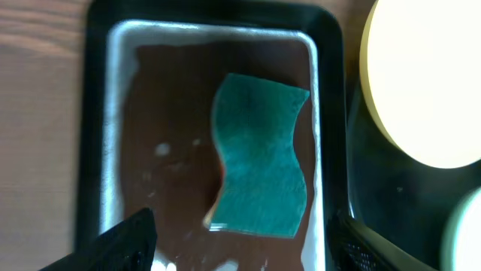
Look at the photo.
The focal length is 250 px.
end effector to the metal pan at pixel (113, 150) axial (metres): 0.09
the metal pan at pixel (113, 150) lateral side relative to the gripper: left
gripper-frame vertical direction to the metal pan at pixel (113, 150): down
